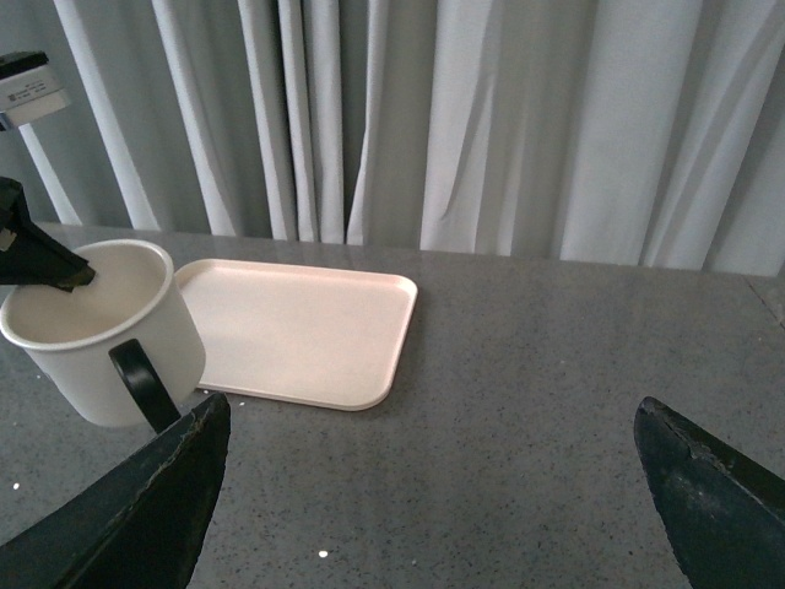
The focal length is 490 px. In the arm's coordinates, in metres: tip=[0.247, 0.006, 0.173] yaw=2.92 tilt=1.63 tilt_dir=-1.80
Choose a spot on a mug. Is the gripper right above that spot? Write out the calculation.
Mug: at (115, 342)
Where the gripper would land: below the image
Offset right in the image ≈ -0.164 m
Offset up in the image ≈ 0.151 m
Image right, in the arm's axes = (cos(yaw), sin(yaw)) = (cos(2.92), sin(2.92)) = (-0.976, 0.220)
Image up, in the arm's axes = (-sin(yaw), cos(yaw)) = (-0.220, -0.976)
Move = offset right * image right + offset up * image up = -0.164 * (-0.976, 0.220) + 0.151 * (-0.220, -0.976) = (0.127, -0.183) m
Goal = tip + move = (0.247, 0.006) + (0.127, -0.183) = (0.374, -0.177) m
Distance to move = sqrt(0.127^2 + (-0.183)^2) = 0.223 m
Lined up (within 0.02 m)? 0.223 >= 0.02, so no
